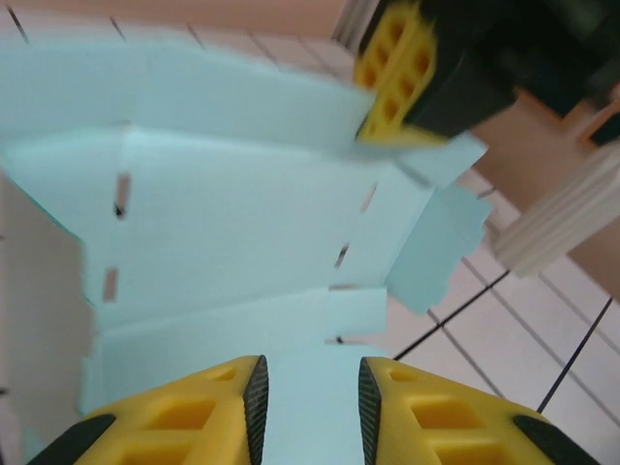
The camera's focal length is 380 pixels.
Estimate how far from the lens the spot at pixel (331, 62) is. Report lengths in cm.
about 63.8 cm

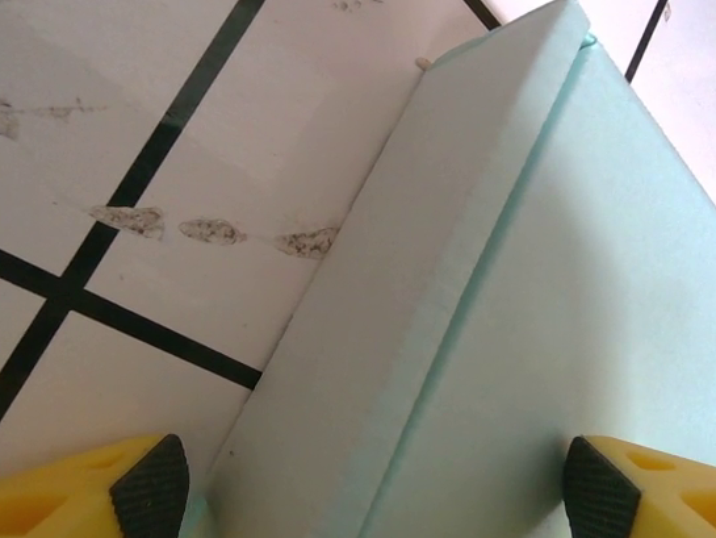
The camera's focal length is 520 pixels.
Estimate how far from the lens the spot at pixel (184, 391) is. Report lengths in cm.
about 9.7 cm

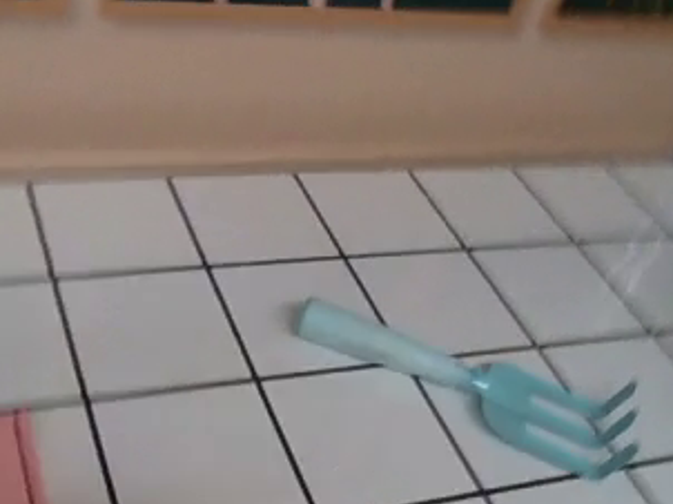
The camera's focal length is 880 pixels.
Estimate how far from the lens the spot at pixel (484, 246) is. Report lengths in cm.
about 67.2 cm

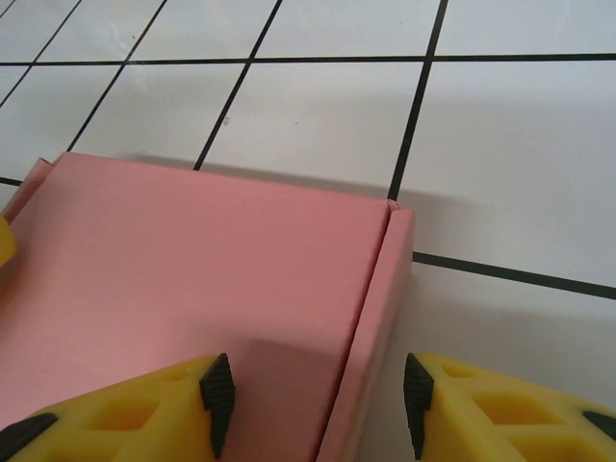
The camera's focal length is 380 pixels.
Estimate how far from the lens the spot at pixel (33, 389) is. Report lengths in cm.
about 11.8 cm

